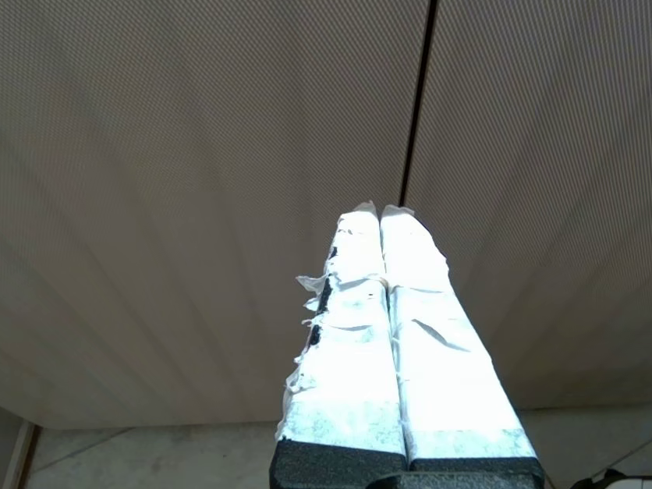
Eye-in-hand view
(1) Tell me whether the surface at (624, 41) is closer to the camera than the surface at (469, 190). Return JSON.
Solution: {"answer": true}
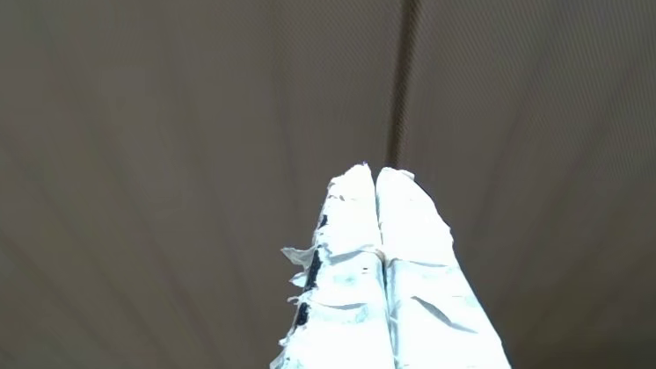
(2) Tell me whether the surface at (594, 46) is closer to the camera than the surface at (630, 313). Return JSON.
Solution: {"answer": true}
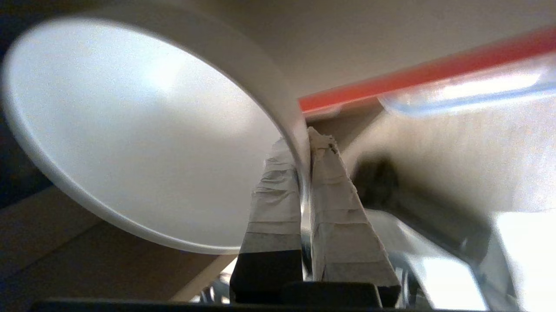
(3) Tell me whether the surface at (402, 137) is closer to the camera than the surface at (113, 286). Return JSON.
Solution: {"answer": false}
